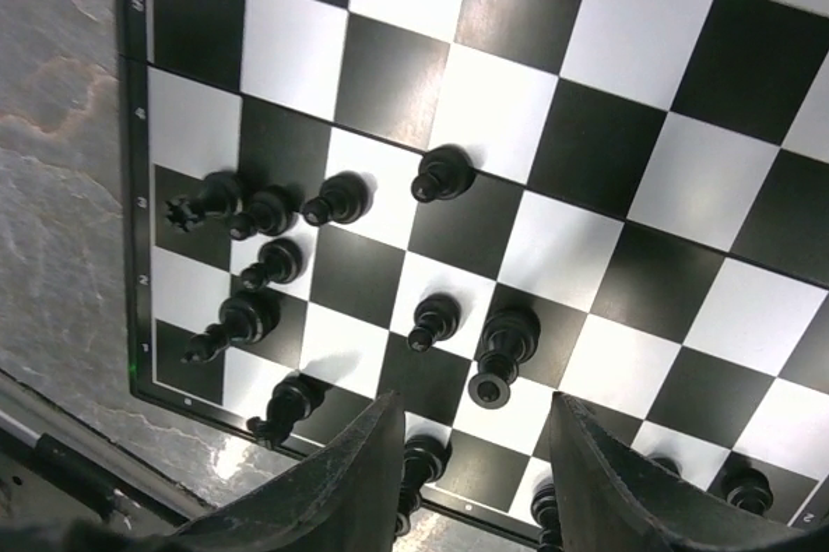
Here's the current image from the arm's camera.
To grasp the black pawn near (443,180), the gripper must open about 0.6 inches.
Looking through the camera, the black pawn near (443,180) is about 6.9 inches away.
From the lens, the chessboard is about 6.7 inches away.
